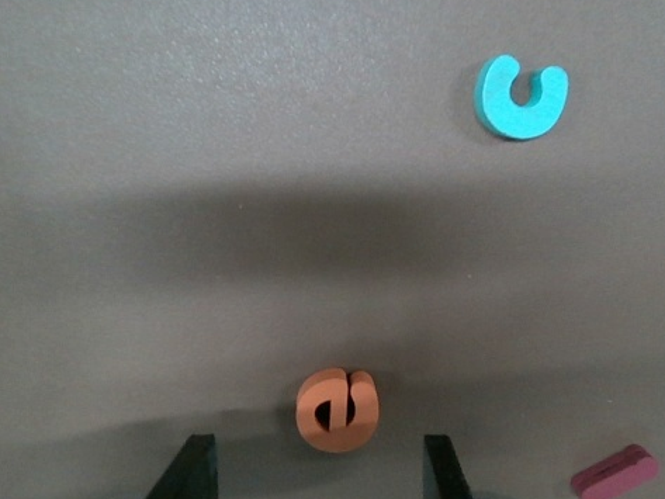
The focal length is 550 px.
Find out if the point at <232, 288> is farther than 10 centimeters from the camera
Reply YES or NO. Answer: YES.
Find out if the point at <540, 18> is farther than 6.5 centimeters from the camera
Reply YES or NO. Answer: YES.
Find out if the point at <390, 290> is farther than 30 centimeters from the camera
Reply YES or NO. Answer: NO.
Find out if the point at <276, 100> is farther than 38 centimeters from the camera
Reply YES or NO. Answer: NO.
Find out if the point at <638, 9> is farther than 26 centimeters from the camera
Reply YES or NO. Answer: NO.
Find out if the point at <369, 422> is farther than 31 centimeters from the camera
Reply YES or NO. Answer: NO.
